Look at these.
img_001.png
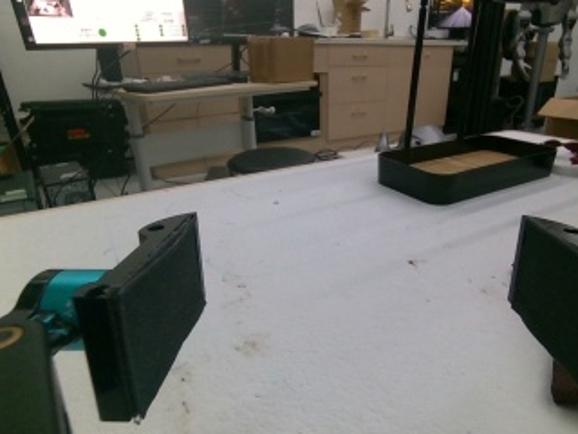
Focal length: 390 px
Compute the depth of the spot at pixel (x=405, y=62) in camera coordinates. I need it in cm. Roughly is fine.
292 cm
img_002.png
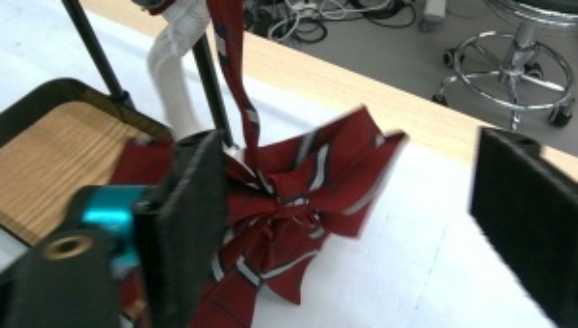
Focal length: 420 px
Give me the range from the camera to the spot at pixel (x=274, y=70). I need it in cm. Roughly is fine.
36 cm
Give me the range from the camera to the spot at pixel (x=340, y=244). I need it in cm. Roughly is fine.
25 cm
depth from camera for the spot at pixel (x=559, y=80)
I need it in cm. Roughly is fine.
120 cm
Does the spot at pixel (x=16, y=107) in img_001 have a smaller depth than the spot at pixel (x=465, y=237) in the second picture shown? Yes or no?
No
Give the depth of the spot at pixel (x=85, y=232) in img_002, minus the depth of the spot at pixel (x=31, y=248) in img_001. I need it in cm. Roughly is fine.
-24 cm
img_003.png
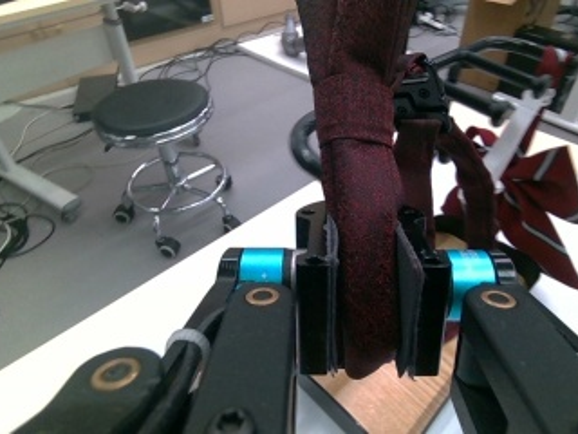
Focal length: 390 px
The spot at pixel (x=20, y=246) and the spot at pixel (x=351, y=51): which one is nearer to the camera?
The spot at pixel (x=351, y=51)
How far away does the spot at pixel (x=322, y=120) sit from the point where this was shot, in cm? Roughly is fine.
8 cm
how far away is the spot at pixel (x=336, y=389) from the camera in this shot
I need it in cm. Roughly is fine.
25 cm
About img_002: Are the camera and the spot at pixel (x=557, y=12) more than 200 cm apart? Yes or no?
No
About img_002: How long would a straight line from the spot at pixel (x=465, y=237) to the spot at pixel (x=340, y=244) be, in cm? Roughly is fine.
8 cm
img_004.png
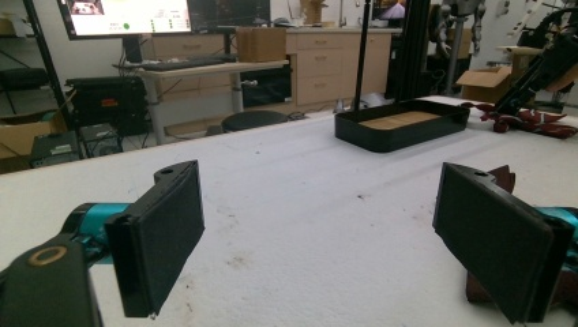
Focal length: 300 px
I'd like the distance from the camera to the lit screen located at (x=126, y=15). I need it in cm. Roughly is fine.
141 cm
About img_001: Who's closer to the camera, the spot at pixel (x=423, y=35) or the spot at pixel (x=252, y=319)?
The spot at pixel (x=252, y=319)
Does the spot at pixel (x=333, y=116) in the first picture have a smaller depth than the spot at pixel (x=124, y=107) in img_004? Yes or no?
No
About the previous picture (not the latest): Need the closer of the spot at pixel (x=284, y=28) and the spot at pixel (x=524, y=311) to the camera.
The spot at pixel (x=524, y=311)
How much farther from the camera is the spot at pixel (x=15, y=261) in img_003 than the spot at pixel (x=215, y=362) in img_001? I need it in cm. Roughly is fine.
108 cm
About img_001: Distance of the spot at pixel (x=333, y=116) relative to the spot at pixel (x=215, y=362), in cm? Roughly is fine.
282 cm
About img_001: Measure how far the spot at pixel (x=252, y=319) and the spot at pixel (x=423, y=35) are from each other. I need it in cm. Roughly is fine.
34 cm
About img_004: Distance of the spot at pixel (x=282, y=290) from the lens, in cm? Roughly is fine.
17 cm
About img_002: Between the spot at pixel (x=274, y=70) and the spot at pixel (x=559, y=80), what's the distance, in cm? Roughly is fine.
118 cm
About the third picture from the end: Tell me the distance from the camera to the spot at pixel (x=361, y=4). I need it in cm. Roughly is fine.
150 cm
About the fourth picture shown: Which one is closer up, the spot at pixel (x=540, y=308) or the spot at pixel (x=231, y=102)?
The spot at pixel (x=540, y=308)
